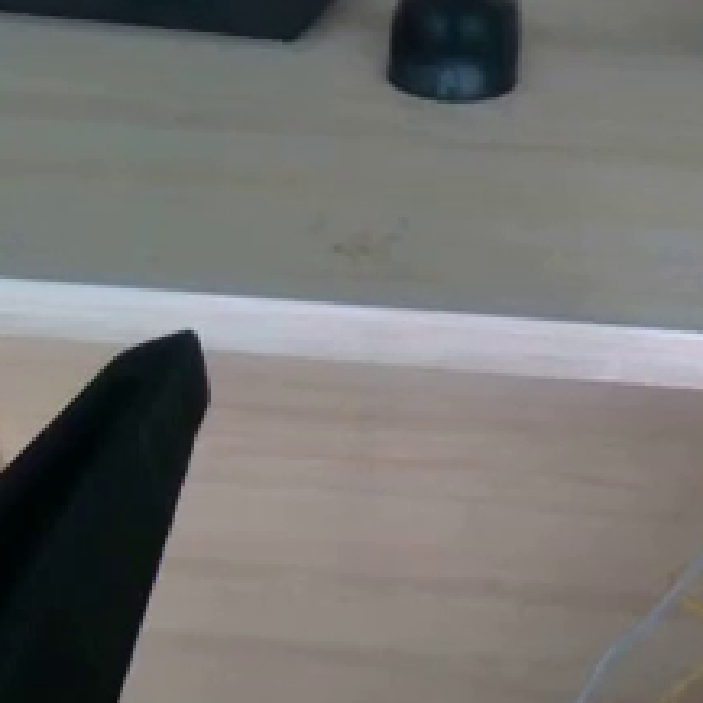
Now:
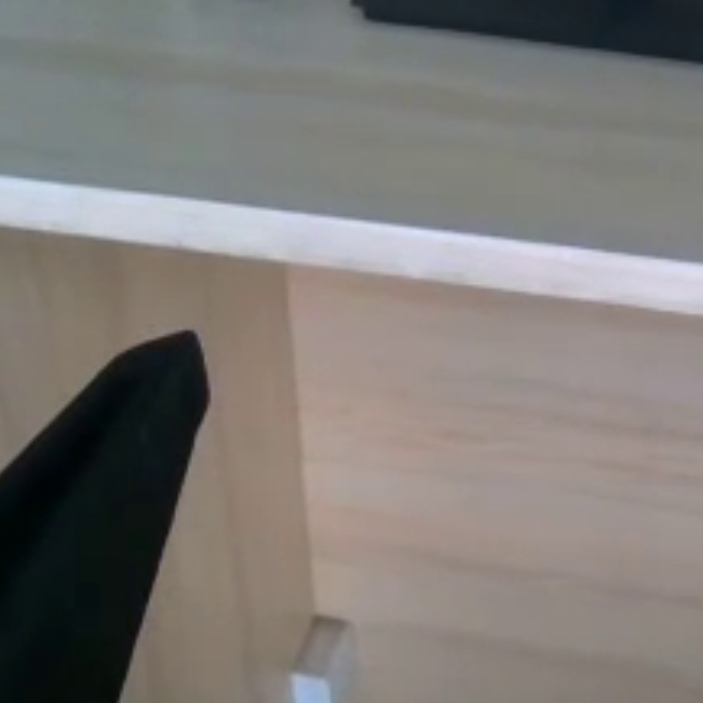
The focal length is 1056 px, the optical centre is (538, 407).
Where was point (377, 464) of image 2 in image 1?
hidden
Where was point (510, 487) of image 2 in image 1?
[224, 478]
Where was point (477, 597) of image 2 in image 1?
[216, 591]
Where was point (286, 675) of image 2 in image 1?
hidden
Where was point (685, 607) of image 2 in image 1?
[426, 589]
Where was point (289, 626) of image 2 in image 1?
hidden
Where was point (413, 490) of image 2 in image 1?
hidden
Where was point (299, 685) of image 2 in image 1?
hidden
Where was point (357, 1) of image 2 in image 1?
out of view
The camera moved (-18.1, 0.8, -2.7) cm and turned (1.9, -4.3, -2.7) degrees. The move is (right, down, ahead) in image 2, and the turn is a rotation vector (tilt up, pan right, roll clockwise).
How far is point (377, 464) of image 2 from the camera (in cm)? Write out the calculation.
Same point in image 1: hidden, so can't triangulate
Estimated depth ~ 96.5 cm
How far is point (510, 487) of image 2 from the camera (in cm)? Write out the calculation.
Same point in image 1: (224, 478)
Lens distortion: small
Corrected for the turn = (224, 478) rotated by (-1.9, 4.3, 2.7) degrees = (304, 499)
Shift in x = 304 - 510 = -206 px
Pixels from centre = 304 - 538 = -234 px
Depth = (focal length * move right - pixels from centre * move ahead) / shift = (1056 * (-18.1) - (-234) * (-2.7)) / (-206) = (-19113.6 - 631.8) / (-206) = -19745.4 / (-206) = 95.9 cm
